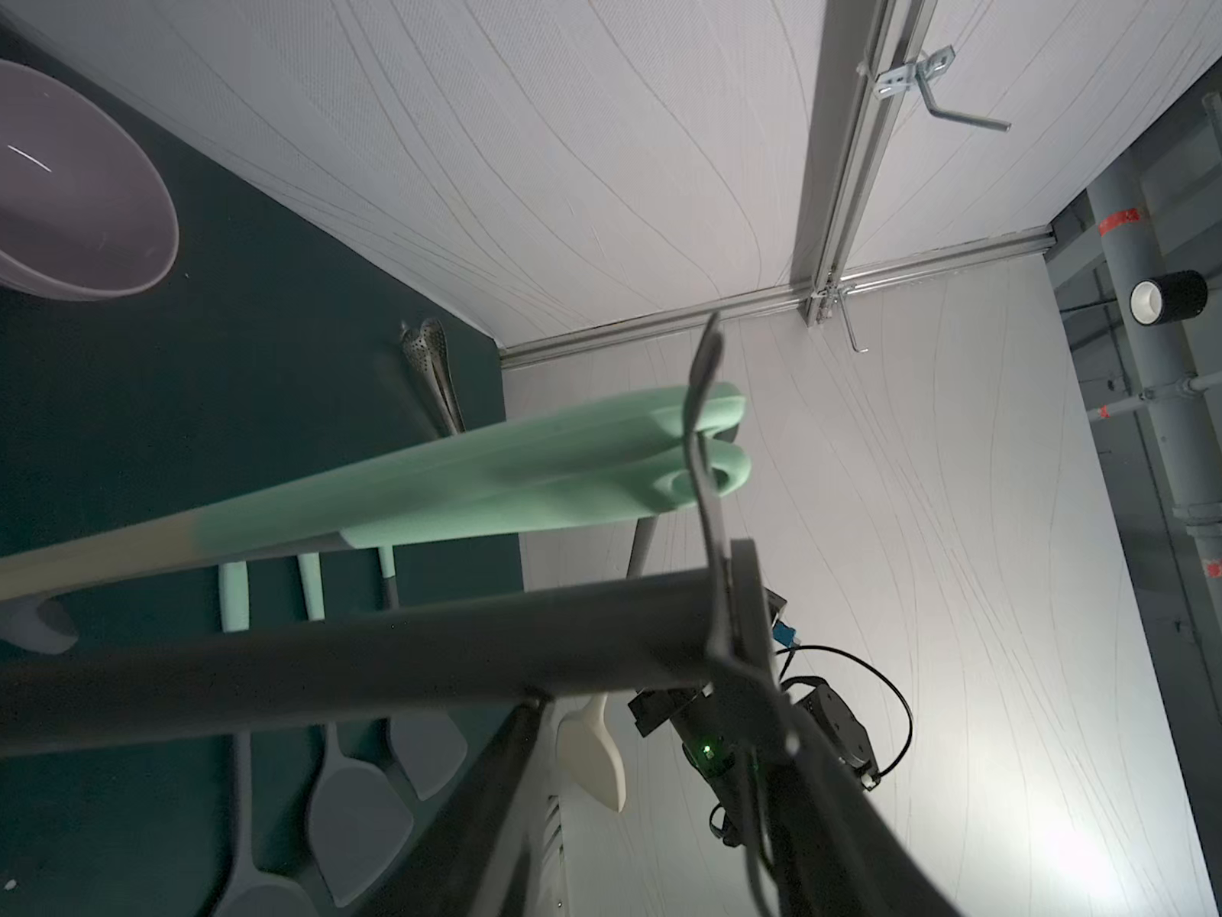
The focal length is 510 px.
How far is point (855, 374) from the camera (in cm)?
86.8
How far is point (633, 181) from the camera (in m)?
0.569
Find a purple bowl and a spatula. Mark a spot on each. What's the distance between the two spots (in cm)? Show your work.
Purple bowl: at (53, 208), depth ≈ 30.6 cm
Spatula: at (359, 819), depth ≈ 44.9 cm
Offset in the image plane ≈ 45.1 cm
Depth offset = 44.9 − 30.6 = 14.3 cm
Straight-line distance = √(offset in the image plane² + depth offset²) = √(45.1² + 14.3²) = 47.3 cm
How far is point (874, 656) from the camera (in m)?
0.811
